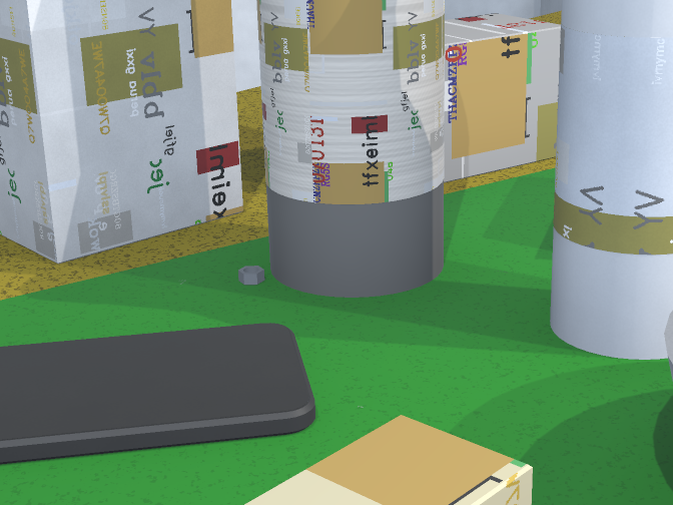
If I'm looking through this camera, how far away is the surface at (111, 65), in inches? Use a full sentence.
From where the picture was taken, the surface at (111, 65) is about 20.7in away.
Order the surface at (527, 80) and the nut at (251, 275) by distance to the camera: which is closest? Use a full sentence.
Between the surface at (527, 80) and the nut at (251, 275), the one more in the foreground is the nut at (251, 275).
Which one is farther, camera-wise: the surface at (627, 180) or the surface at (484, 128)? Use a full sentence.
Seen from the camera, of the surface at (627, 180) and the surface at (484, 128) the further one is the surface at (484, 128).
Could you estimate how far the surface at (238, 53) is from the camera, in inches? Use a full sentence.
Judging by eye, the surface at (238, 53) is 70.2in from the camera.
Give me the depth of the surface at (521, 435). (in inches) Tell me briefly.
The surface at (521, 435) is at a depth of 14.7in.
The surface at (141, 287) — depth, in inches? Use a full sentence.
Relative to the camera, the surface at (141, 287) sits at a depth of 19.8in.
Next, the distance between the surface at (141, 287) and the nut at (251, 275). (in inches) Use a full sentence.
The real-world distance between the surface at (141, 287) and the nut at (251, 275) is approximately 1.9in.
